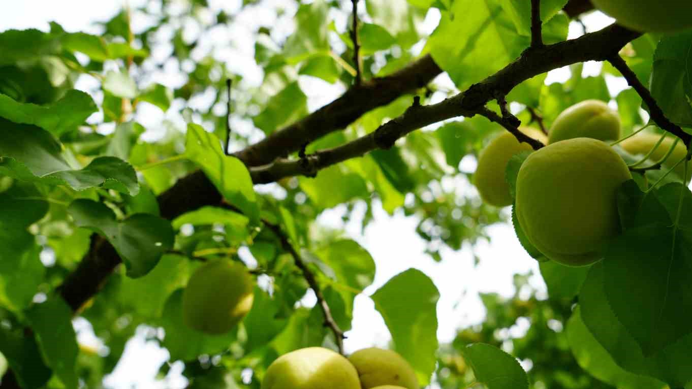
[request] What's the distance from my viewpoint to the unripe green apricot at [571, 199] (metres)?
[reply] 0.317
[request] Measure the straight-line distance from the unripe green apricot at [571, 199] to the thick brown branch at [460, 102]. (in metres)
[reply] 0.066
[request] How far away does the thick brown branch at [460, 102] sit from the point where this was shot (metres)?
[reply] 0.352
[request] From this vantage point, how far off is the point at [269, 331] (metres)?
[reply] 0.531
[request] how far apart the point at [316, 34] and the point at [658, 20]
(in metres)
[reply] 0.345
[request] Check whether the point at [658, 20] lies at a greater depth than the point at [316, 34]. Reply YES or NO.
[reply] NO
